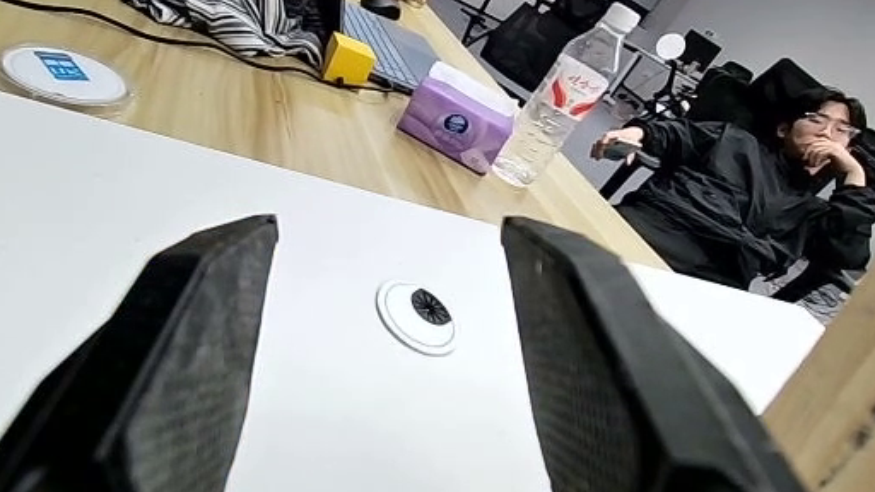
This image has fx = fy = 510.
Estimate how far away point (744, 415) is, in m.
0.055
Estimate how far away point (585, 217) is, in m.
0.659
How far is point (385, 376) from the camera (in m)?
0.279
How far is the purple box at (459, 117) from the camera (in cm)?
58.8
